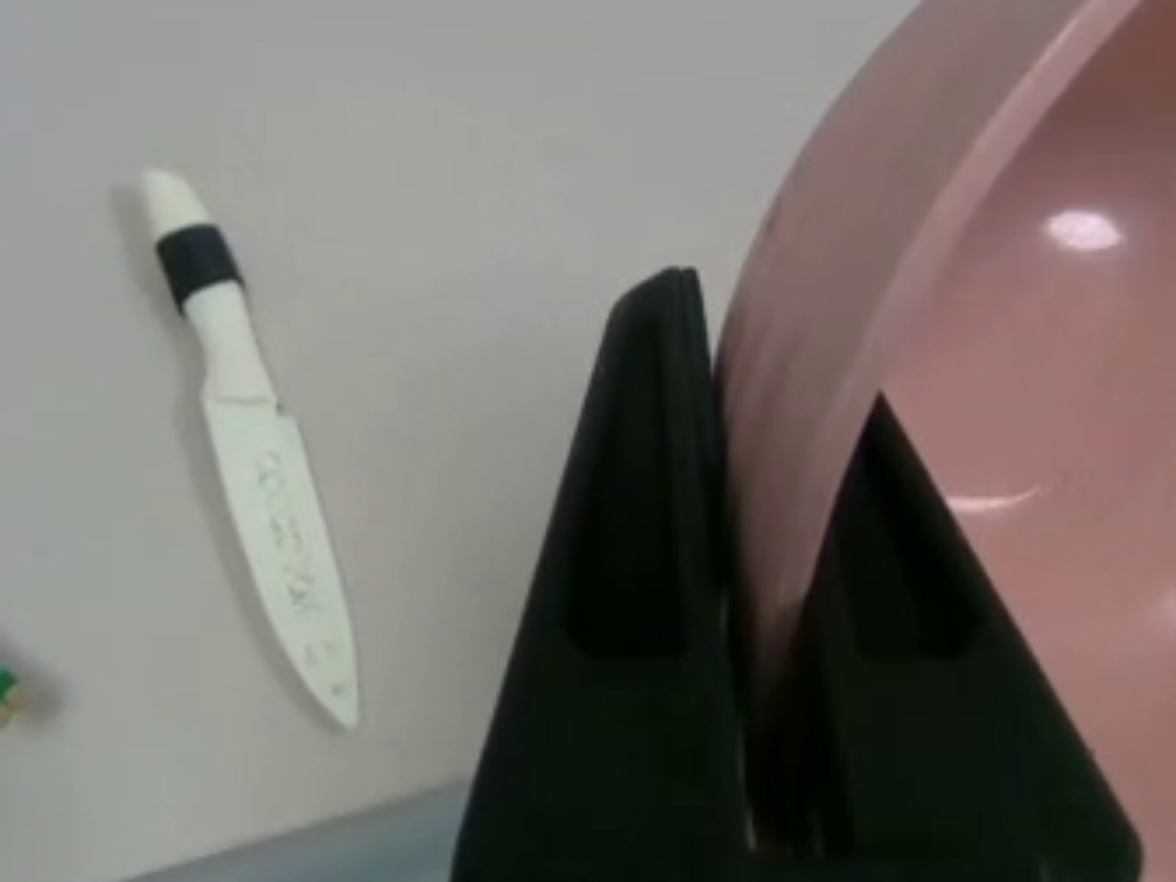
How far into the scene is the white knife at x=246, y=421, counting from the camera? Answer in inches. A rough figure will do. approximately 14 inches
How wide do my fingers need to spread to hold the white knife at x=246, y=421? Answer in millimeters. approximately 26 millimeters
